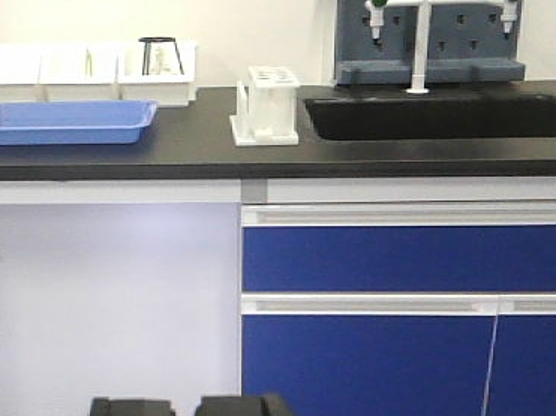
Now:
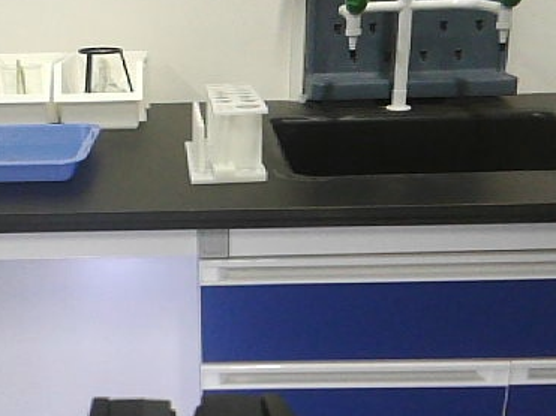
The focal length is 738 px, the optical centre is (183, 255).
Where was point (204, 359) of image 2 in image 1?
[244, 289]
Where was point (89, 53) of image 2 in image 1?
[147, 41]
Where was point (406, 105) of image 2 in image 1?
[424, 88]
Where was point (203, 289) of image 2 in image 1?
[244, 229]
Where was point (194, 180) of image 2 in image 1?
[237, 143]
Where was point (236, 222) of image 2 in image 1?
[273, 173]
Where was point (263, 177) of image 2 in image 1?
[295, 141]
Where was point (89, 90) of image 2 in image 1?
[147, 73]
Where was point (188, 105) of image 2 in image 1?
[233, 88]
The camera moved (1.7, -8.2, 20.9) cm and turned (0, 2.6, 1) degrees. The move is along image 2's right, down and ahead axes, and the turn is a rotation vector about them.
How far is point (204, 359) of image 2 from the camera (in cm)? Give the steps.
In image 1: (244, 289)
Lens distortion: small
Corrected for the turn = (244, 289) rotated by (0, -2.6, -1) degrees = (211, 288)
Disparity in y = 288 - 359 = -71 px
Pixels from centre = 288 - 255 = 33 px
Depth = (focal length · move down - pixels from centre · move ahead) / disparity = (738 · (-8.2) - 33 · 20.9) / (-71) = (-6051.6 - 689.7) / (-71) = -6741.3 / (-71) = 94.9 cm
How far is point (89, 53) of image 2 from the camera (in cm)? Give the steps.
In image 1: (147, 41)
Lens distortion: small
Corrected for the turn = (147, 41) rotated by (0, -2.6, -1) degrees = (110, 41)
Disparity in x = 110 - 89 = 21 px
Pixels from centre = 110 - 183 = -73 px
Depth = (focal length · move right - pixels from centre · move ahead) / disparity = (738 · 1.7 - (-73) · 20.9) / 21 = (1254.6 - (-1525.7)) / 21 = 2780.3 / 21 = 132.4 cm
